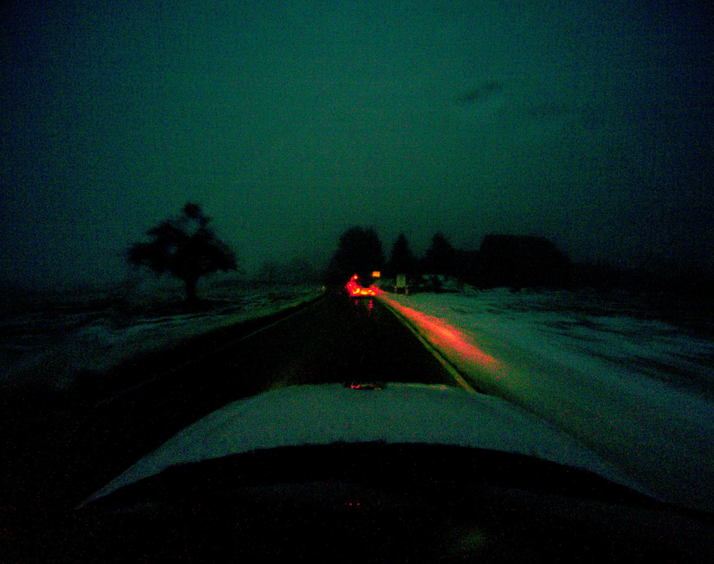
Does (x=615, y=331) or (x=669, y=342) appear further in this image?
(x=615, y=331)

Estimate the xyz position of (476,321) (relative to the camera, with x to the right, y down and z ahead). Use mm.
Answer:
(4240, 1503, 9895)

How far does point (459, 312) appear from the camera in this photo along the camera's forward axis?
43.5 feet

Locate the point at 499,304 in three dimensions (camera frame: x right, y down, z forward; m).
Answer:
(9.21, 1.61, 17.90)

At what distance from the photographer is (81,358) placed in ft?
17.2

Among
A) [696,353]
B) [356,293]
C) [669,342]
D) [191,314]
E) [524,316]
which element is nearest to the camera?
[696,353]

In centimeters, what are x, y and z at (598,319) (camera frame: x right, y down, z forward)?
(888, 142, 1001)

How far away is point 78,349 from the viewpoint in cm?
654

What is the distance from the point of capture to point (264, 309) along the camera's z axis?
14334 millimetres

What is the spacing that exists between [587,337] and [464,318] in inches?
165

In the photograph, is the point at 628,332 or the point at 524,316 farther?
the point at 524,316

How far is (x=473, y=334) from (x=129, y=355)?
7.49 meters

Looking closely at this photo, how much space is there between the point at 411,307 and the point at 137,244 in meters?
17.4

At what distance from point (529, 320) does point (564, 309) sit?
5.33 metres

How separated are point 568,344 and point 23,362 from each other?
12250 millimetres

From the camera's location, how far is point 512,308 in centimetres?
1450

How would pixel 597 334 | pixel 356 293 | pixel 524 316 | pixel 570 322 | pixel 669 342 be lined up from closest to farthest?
1. pixel 669 342
2. pixel 597 334
3. pixel 570 322
4. pixel 524 316
5. pixel 356 293

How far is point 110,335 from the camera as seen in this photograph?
8.41m

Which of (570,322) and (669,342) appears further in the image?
(570,322)

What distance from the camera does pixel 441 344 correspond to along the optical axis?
6.50 meters

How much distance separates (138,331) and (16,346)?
8.31 feet

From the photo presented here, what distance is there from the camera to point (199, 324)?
932 centimetres

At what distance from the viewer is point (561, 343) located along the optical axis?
249 inches
